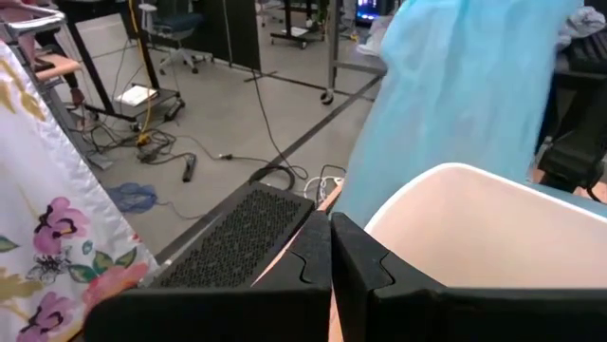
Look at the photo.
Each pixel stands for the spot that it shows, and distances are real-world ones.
What distance is there between point column 222, row 125 and point column 370, row 309? About 2.71 meters.
How far does point column 370, row 309 lie from the point of view of this shot? About 0.06 meters.
What's the distance to point column 194, row 178 from the camera position? About 2.09 meters.
I'm trying to figure out if point column 107, row 92 or point column 511, row 268 is closer to the camera. Which? Point column 511, row 268.
Could you work out the distance between point column 107, row 92 and point column 194, row 178? About 1.53 meters.
1.4 meters — is point column 358, row 94 closer than that to the camera? No.
how far away is point column 222, row 125 from the camera in this shot About 2.64 meters.
How far does point column 201, row 180 lie from the point of view of this shot? About 2.06 meters.
